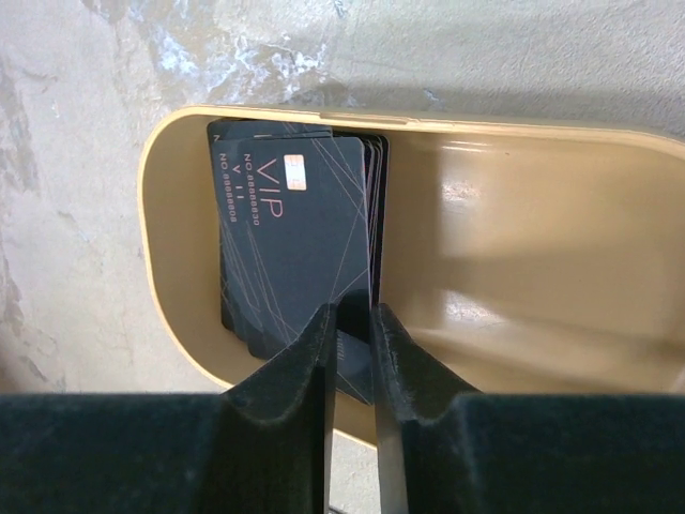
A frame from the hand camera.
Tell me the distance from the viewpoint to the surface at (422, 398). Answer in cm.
approx. 7.4cm
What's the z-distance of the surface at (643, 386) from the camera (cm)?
approx. 13.3cm
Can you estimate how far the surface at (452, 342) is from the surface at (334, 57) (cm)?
approx. 10.8cm
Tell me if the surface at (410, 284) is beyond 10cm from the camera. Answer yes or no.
yes
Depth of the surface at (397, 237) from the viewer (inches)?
approx. 6.5in
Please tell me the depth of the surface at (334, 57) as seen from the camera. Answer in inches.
approx. 6.4in
